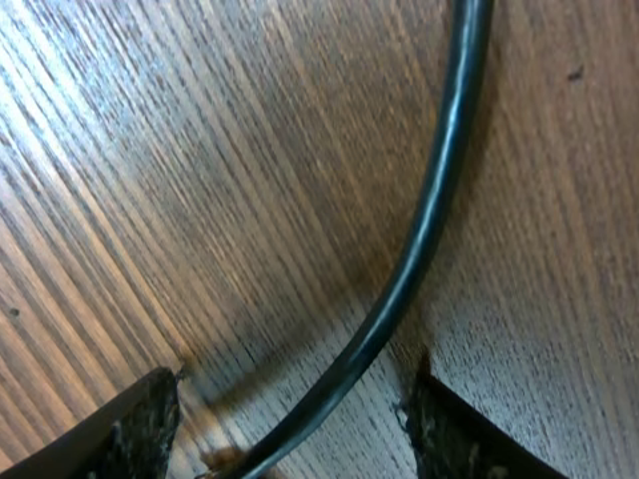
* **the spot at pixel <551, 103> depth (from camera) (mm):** 75
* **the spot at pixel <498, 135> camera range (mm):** 77
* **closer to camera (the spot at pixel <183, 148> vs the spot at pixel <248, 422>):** spot at pixel <183, 148>
